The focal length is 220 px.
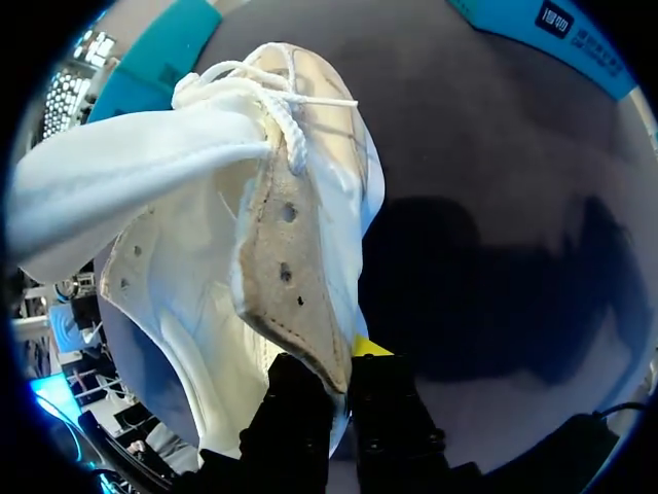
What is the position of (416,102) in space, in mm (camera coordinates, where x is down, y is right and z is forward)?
(-114, 56, 129)

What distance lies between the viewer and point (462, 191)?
126 mm

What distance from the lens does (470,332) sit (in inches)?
4.98

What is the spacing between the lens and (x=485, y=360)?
0.12 m

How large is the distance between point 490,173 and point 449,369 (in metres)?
0.14

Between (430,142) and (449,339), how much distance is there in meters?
0.14

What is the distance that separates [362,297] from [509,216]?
12.0 cm

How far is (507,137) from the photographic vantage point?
11.3 centimetres

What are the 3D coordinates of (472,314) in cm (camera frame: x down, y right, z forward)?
(4.2, 8.9, 12.6)

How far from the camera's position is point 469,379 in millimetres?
126

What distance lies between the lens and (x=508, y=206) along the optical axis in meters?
0.12

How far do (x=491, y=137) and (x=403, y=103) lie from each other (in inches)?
2.85

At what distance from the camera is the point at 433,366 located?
0.13m

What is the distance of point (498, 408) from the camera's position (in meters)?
0.12

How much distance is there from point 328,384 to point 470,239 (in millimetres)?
121

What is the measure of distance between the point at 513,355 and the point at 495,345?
2.5cm

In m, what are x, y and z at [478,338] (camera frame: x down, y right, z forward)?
(0.061, 0.097, 0.125)

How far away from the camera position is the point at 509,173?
4.55 inches
